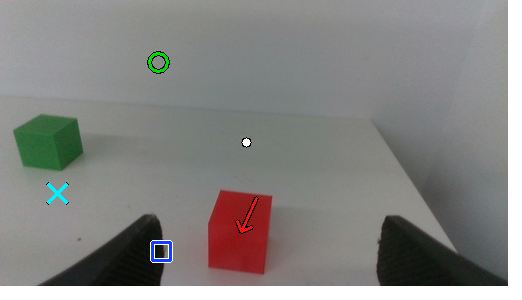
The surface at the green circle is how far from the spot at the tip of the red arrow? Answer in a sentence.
Measured in 3D, the distance from the spot at the tip of the red arrow to the surface at the green circle is 0.416 m.
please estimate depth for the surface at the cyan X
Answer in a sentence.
The surface at the cyan X appears at a camera distance of 0.390 m.
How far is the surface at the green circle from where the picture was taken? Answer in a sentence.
The camera is separated from the surface at the green circle by 0.623 m.
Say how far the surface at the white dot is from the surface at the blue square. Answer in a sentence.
The straight-line distance between the surface at the white dot and the surface at the blue square is 0.426 m.
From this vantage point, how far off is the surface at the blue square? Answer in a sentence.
The surface at the blue square is at a depth of 0.113 m.
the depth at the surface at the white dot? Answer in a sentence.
The surface at the white dot has a depth from the camera of 0.538 m.
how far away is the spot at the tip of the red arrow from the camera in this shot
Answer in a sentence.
Judging by eye, the spot at the tip of the red arrow is 0.299 m from the camera.
